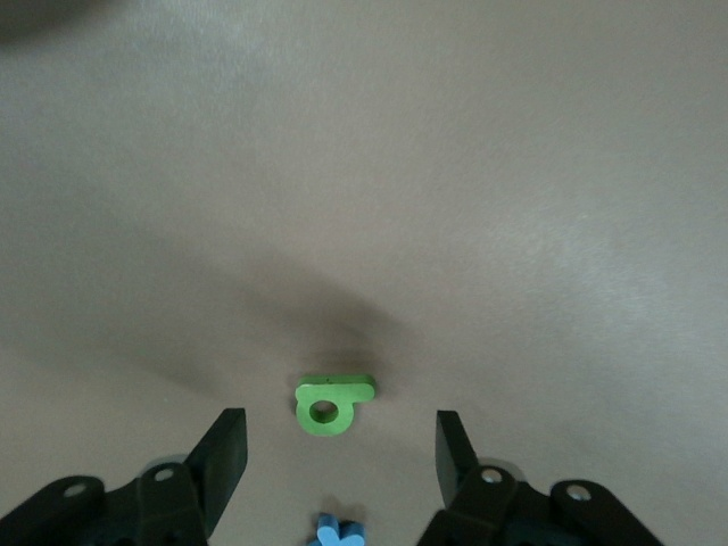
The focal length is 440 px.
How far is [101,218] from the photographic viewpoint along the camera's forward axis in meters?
0.168

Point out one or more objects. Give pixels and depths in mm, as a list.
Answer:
- green q-like letter [328, 402]: 187 mm

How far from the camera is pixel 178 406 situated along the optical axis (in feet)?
0.610

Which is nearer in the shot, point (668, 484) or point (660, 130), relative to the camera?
point (660, 130)

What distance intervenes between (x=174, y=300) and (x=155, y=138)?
0.205ft

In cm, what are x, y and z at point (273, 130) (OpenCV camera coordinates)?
(-3.5, -5.5, 16.3)

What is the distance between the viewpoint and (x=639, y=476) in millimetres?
199

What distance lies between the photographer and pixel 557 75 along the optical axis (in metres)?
0.160

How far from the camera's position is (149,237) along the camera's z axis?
0.170 meters

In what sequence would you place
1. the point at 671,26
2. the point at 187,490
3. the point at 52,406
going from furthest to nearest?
1. the point at 52,406
2. the point at 671,26
3. the point at 187,490

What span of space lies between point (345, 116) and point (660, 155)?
0.398 feet

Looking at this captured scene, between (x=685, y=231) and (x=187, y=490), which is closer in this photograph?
(x=187, y=490)

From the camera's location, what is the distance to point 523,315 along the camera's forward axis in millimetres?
181

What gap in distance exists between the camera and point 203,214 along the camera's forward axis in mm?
169

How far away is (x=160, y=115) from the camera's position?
160mm

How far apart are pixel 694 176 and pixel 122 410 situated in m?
0.250

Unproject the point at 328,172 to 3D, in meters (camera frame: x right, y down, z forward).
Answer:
(-0.015, -0.040, 0.166)

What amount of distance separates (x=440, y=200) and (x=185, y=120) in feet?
0.326
